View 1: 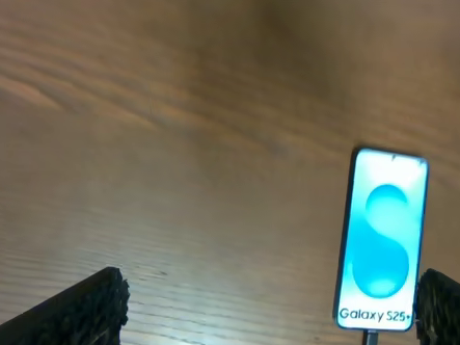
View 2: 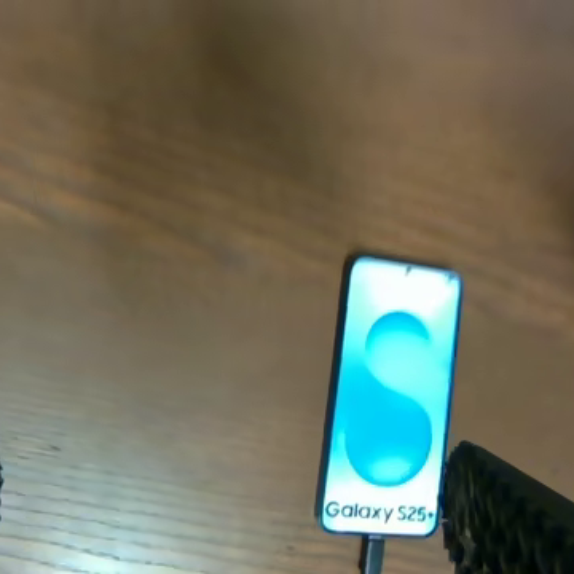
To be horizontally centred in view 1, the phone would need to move left.
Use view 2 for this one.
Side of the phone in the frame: right.
